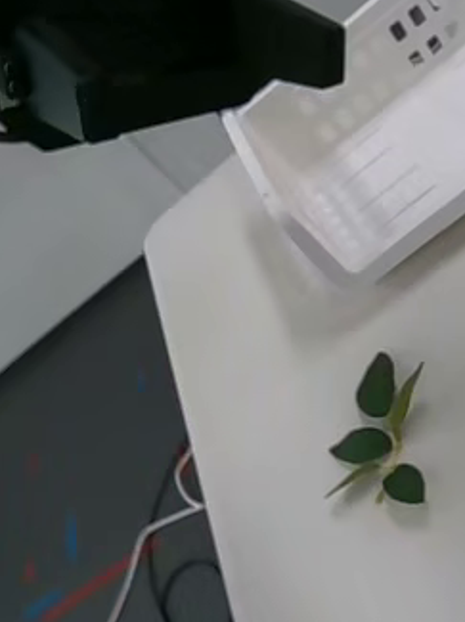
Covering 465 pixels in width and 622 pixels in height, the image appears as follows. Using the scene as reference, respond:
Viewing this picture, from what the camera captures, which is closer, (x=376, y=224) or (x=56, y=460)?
(x=376, y=224)

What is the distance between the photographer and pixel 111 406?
233.9 centimetres

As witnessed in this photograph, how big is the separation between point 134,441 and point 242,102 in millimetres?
1922

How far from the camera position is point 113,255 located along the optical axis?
2.788 metres

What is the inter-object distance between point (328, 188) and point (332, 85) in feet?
1.866

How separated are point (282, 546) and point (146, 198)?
7.276 ft

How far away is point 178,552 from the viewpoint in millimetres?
1767

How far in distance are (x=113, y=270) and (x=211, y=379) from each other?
2104mm

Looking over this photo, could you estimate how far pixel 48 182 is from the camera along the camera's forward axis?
8.398ft

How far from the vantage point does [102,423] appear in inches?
91.18

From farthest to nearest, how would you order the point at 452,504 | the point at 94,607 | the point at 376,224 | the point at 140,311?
the point at 140,311
the point at 94,607
the point at 376,224
the point at 452,504

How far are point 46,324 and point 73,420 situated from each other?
1.847ft

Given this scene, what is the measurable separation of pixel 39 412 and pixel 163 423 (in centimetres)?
66.1

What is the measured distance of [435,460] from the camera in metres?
0.536

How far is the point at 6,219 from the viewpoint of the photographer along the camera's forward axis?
259.3cm

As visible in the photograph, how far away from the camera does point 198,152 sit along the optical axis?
8.657ft

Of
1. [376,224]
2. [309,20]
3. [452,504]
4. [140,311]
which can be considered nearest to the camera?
[309,20]

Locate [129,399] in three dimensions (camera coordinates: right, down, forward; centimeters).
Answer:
(-31.1, 26.9, 230.9)

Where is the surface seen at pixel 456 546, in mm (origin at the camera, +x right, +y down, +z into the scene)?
(148, 156, 483)

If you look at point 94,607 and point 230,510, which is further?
point 94,607

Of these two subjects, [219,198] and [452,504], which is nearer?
[452,504]

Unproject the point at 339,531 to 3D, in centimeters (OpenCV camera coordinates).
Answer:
(8.0, 16.4, 55.3)

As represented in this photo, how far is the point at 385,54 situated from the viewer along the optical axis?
32.65 inches
